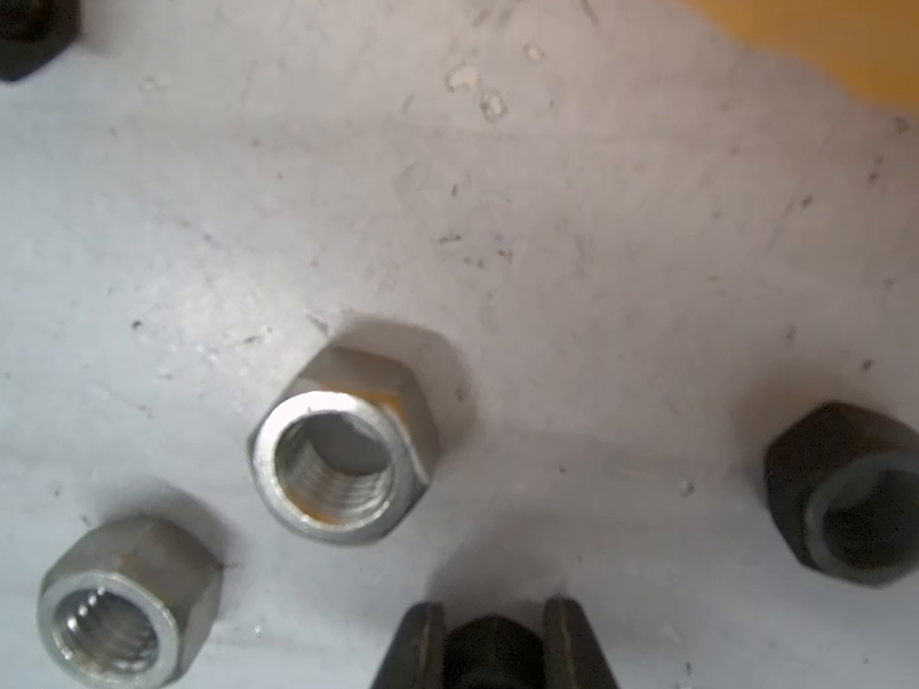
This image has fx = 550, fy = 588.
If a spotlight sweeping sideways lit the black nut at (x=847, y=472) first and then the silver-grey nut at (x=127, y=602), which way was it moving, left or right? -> left
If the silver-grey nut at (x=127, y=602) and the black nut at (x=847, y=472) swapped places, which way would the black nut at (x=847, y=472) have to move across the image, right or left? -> left
